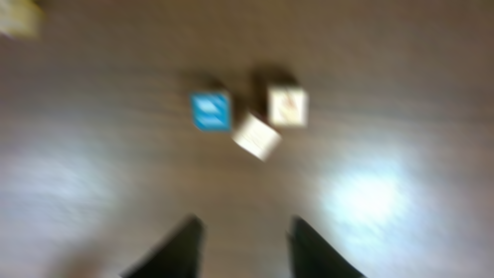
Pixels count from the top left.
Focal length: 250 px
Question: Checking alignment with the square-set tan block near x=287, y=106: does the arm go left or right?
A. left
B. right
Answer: B

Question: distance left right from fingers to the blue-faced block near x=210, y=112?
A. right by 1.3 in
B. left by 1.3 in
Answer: B

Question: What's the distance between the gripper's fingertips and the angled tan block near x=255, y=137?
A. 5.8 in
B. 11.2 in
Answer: A

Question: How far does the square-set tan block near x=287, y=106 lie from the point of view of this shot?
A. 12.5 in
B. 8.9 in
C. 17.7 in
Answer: B

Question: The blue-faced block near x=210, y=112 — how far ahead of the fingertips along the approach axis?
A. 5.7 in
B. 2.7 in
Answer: A

